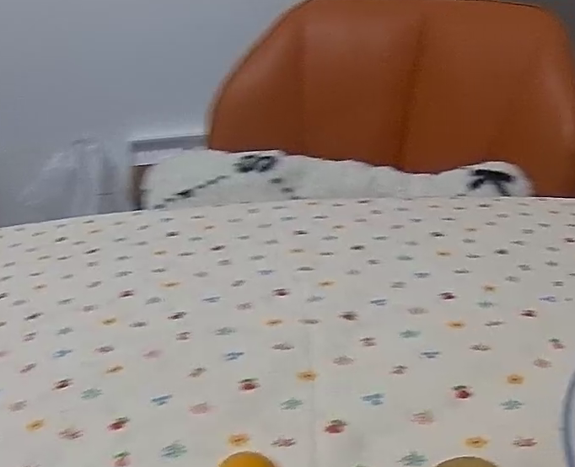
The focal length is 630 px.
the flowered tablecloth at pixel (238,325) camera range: 306 mm
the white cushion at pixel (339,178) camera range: 715 mm
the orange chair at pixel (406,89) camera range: 781 mm
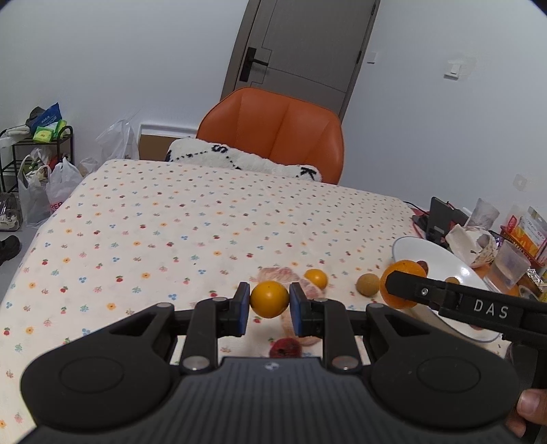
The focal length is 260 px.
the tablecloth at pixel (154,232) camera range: 266 mm
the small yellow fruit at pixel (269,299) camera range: 136 mm
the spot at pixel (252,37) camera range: 1245 mm
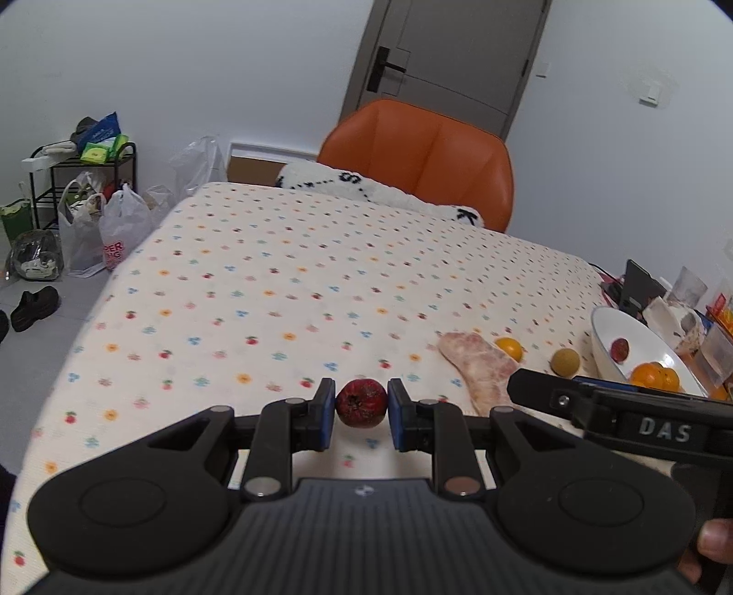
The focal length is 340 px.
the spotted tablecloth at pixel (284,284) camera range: 269 mm
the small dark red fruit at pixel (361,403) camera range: 136 mm
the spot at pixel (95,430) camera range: 125 mm
